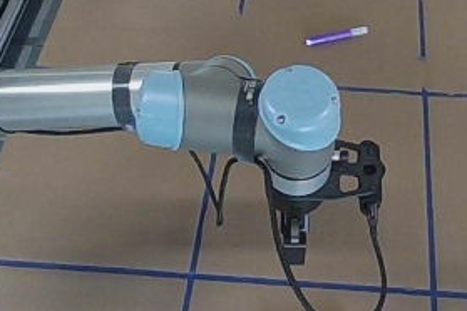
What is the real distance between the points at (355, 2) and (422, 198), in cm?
49.5
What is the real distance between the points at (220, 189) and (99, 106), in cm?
43.1
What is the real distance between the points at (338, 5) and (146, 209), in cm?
60.9
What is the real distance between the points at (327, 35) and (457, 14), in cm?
29.8
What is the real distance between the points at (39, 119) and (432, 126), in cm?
72.9
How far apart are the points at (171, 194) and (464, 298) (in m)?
0.534
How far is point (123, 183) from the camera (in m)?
1.124
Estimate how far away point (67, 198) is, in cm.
110.6
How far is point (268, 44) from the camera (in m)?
1.313
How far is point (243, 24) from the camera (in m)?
1.347
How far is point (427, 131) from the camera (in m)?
1.188
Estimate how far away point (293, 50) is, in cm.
130.2
